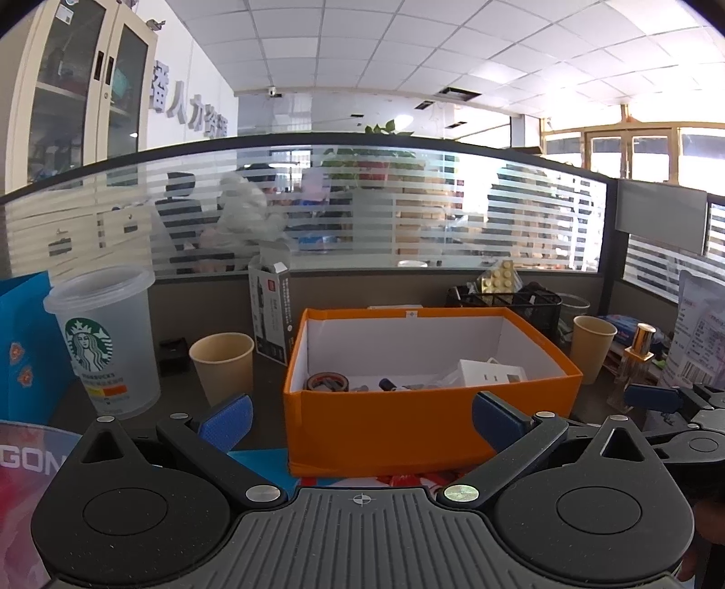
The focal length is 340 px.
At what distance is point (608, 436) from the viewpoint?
0.229ft

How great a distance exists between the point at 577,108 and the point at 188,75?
4989 mm

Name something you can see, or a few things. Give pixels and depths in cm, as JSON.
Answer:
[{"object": "orange box", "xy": [422, 419], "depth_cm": 27.8}, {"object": "white adapter", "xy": [492, 372], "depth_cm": 35.0}, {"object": "tape roll", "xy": [327, 381], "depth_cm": 42.2}]

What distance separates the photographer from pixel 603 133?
10.859ft

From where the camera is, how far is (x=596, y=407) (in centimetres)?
38.7

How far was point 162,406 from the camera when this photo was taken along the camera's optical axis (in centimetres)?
39.0

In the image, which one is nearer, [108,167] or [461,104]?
[108,167]

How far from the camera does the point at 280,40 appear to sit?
97.37 inches

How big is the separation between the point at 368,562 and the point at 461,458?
0.29m

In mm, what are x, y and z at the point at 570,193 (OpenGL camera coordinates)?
(410, 237, -552)

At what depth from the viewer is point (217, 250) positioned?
503 mm

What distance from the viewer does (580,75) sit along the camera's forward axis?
8.176 feet

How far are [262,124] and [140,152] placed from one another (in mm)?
4761

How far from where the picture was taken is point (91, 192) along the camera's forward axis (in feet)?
1.39

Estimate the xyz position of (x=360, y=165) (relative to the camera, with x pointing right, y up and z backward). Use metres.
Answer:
(-0.006, 0.230, -0.491)

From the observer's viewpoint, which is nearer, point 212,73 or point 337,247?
point 337,247

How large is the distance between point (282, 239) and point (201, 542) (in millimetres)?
507

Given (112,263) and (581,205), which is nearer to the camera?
(112,263)
